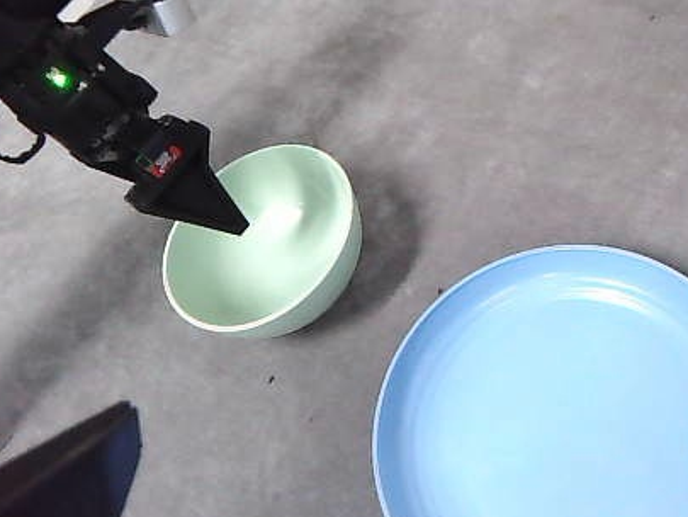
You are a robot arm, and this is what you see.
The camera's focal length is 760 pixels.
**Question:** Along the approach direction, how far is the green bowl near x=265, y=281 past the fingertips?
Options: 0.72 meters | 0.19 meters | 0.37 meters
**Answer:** 0.37 meters

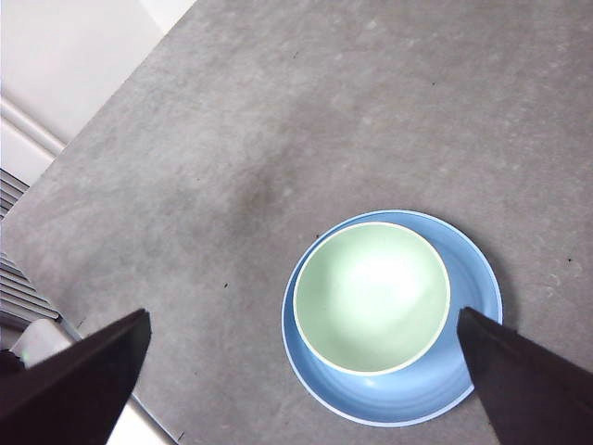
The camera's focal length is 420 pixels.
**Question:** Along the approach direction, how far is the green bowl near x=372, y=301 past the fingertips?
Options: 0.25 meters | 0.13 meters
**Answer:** 0.25 meters

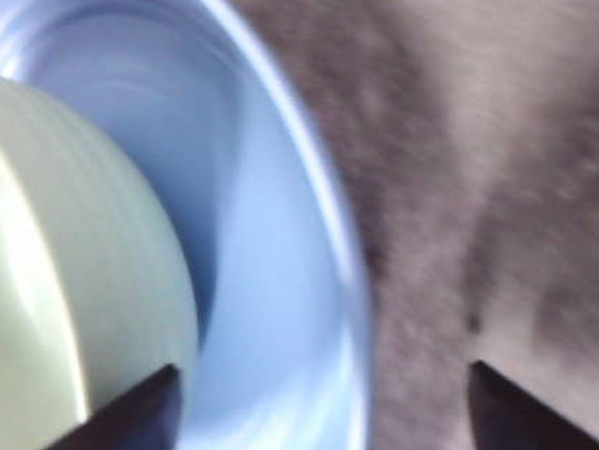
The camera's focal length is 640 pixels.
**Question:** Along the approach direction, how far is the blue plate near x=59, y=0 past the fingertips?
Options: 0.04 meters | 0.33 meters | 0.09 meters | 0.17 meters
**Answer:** 0.09 meters

